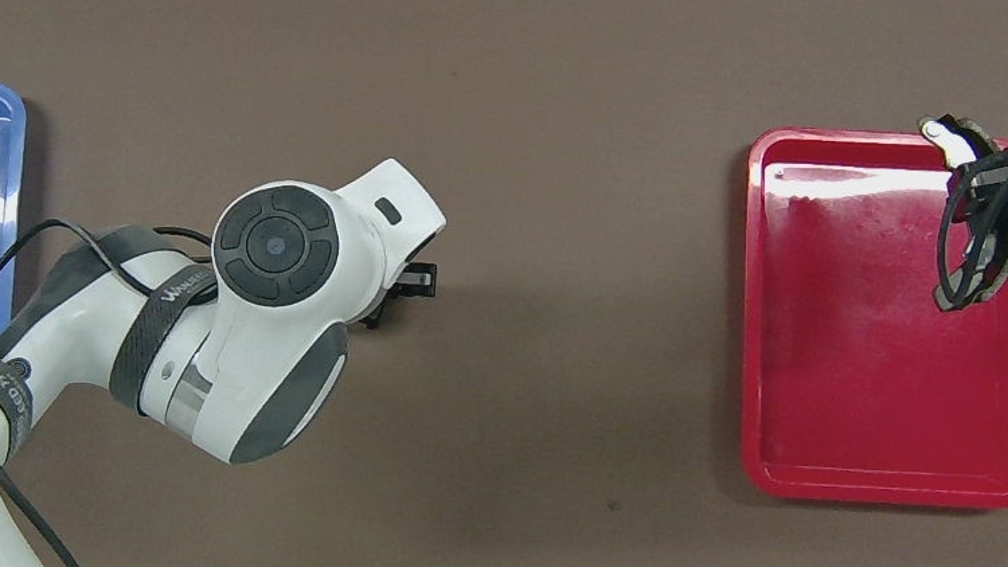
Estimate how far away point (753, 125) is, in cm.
87.3
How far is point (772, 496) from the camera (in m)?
0.832
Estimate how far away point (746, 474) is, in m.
0.827
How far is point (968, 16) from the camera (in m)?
0.883
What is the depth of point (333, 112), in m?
0.877
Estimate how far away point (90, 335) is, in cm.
53.9
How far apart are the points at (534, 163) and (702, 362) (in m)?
0.242
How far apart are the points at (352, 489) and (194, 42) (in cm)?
44.9
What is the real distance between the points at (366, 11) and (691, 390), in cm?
47.1
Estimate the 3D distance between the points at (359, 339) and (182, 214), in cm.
20.6
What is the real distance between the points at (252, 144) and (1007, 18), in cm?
73.3
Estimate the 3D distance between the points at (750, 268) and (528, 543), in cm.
32.2
